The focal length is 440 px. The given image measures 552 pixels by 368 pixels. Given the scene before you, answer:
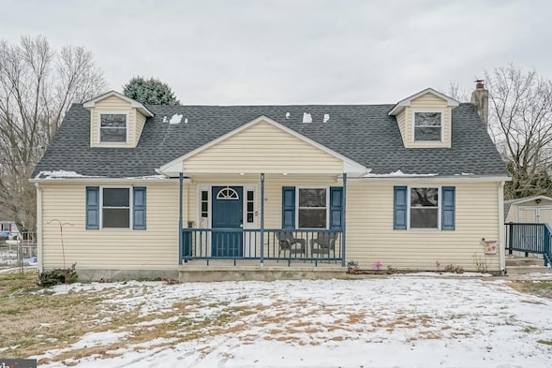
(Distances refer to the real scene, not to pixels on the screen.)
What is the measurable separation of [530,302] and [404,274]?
3.70 m

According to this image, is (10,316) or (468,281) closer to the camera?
(10,316)

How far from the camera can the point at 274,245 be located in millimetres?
11765

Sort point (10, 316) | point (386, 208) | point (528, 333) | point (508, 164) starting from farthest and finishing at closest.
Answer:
point (508, 164) > point (386, 208) > point (10, 316) > point (528, 333)

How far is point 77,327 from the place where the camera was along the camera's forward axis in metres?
7.38

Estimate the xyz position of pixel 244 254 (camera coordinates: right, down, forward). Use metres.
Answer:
(-0.88, 1.94, 12.04)

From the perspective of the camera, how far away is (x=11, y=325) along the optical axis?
7.64 m

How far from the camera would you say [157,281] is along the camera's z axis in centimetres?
1202

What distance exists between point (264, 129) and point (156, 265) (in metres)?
4.93

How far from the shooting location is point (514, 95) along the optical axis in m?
26.2

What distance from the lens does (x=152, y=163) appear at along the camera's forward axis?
12.8m

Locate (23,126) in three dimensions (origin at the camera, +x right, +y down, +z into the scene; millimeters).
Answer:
(-16998, -3854, 29129)

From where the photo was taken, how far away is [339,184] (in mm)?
12535

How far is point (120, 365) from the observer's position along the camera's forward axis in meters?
5.40

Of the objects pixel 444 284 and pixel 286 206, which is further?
pixel 286 206

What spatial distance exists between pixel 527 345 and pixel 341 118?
9704mm

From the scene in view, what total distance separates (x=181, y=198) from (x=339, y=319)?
5818 millimetres

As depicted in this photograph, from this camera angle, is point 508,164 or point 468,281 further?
point 508,164

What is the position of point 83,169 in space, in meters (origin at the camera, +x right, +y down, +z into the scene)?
(-5.50, -0.40, 12.40)

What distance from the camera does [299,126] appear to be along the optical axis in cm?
1427

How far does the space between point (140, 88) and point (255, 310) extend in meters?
19.5

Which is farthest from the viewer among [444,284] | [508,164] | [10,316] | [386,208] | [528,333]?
[508,164]

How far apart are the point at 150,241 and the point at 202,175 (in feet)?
7.80
